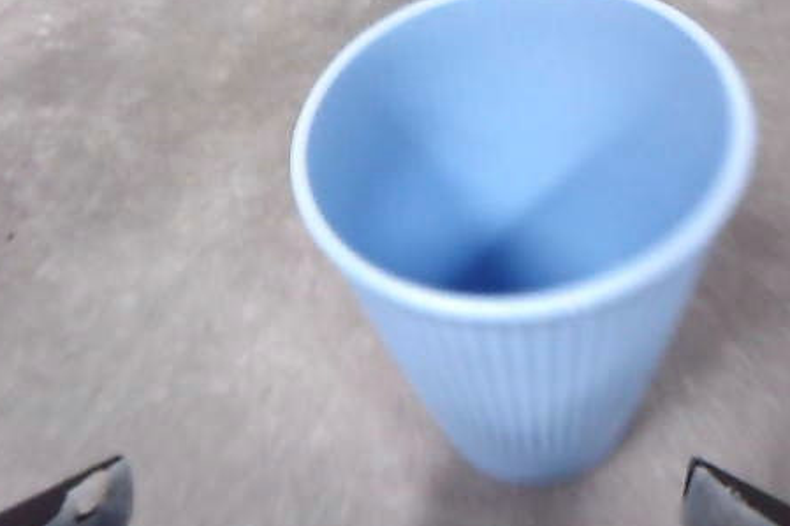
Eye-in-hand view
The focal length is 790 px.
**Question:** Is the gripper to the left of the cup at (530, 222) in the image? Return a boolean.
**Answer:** true

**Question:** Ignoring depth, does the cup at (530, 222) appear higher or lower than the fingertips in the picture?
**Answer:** higher

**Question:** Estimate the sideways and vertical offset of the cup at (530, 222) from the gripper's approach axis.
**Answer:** right by 3.2 cm, up by 2.2 cm

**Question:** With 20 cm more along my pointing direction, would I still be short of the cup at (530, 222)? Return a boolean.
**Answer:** false

